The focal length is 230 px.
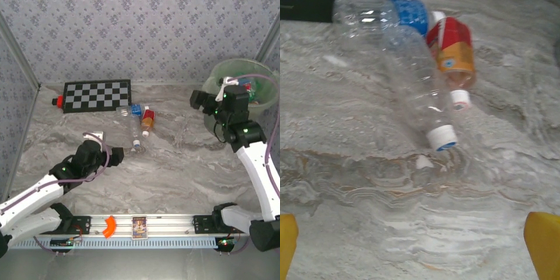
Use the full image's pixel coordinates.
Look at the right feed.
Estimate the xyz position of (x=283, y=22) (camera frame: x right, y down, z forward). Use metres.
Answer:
(-0.187, -0.161, 0.299)

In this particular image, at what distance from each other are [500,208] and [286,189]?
0.797ft

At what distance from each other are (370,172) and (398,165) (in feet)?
0.111

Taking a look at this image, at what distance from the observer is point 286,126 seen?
0.240 metres

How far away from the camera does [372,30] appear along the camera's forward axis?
0.942 feet

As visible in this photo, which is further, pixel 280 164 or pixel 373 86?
pixel 373 86

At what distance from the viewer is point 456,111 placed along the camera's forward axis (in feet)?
1.095

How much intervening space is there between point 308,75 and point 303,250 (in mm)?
199

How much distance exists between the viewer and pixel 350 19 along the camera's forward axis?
27.3 cm

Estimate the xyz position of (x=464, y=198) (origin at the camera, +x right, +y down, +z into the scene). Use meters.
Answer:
(0.053, 0.070, 0.277)

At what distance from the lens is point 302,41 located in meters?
0.296

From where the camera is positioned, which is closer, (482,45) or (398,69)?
(398,69)

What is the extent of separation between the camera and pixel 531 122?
1.240 feet

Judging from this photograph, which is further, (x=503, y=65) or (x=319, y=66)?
(x=503, y=65)

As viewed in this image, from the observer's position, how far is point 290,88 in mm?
261

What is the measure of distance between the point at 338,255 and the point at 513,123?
0.302 m

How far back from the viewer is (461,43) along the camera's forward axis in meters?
0.309

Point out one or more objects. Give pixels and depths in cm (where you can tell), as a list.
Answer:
- orange-brown bottle (454, 55): 29.9 cm
- clear bottle (413, 81)
- blue-labelled bottle (410, 13): 30.2 cm
